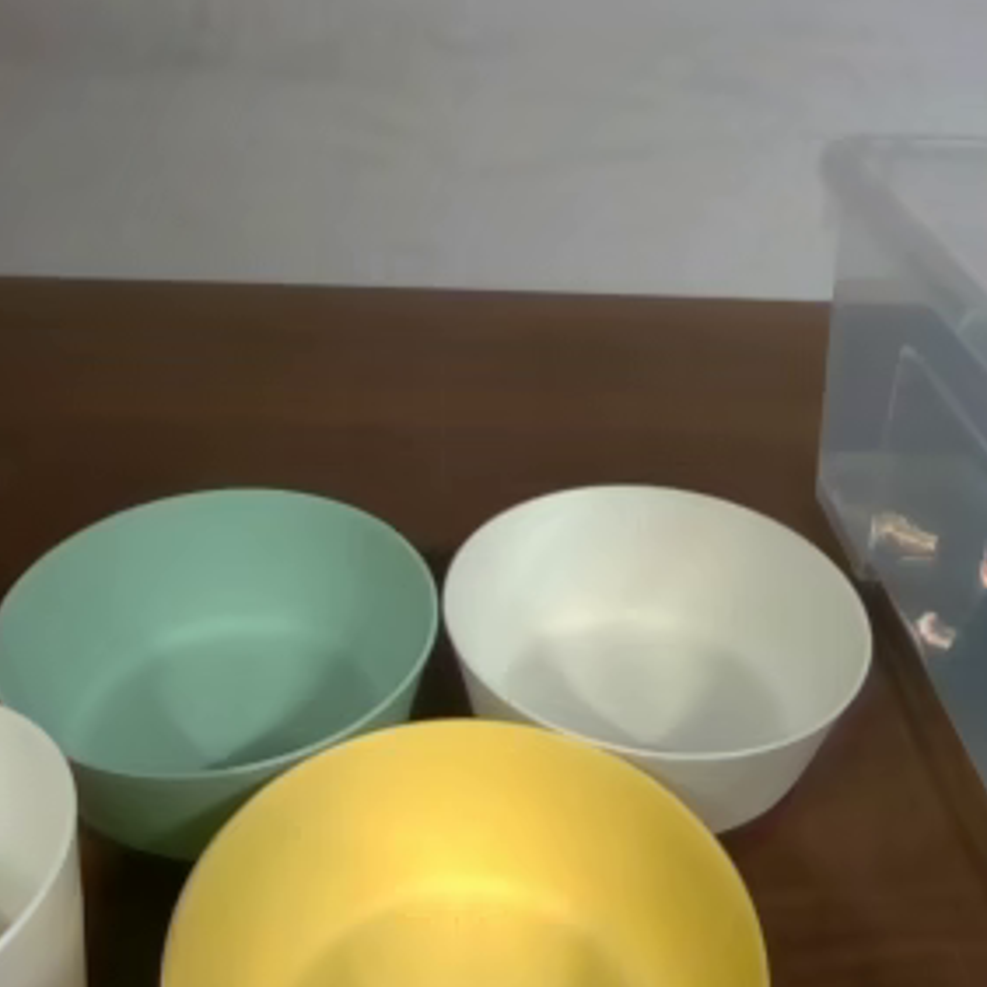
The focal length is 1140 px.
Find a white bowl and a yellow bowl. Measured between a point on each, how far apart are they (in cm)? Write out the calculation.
White bowl: pixel (659, 628), depth ≈ 37.9 cm
Yellow bowl: pixel (463, 904), depth ≈ 28.3 cm
Gap across the image ≈ 8.1 cm
Depth gap = 37.9 - 28.3 = 9.6 cm
Total distance = sqrt(gap across the image^2 + depth gap^2) = sqrt(8.1^2 + 9.6^2) = 12.6 cm
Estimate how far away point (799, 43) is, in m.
0.561
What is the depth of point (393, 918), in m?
0.280
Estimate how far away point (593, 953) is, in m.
0.273
